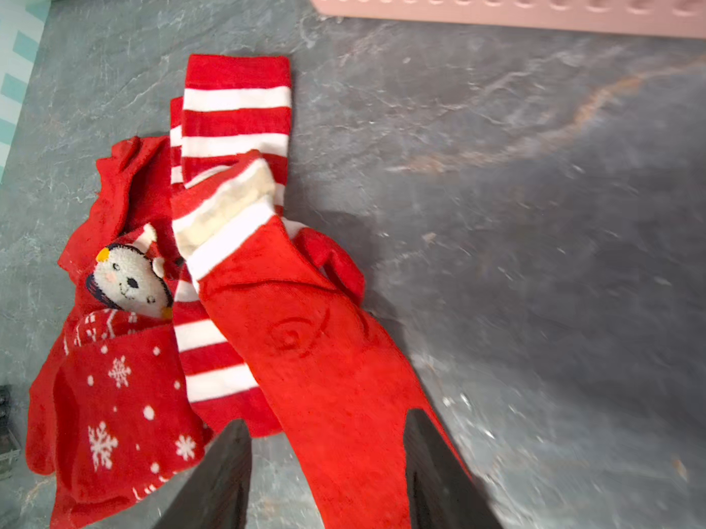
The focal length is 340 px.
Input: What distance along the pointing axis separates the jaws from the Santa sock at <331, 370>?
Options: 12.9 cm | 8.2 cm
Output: 8.2 cm
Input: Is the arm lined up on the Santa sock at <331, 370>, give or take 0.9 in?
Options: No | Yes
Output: No
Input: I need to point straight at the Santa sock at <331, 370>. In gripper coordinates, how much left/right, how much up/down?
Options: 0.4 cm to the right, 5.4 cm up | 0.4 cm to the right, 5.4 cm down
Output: 0.4 cm to the right, 5.4 cm down
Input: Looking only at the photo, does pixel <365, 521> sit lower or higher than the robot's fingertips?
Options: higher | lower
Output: lower
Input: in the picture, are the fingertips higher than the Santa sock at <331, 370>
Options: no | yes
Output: no
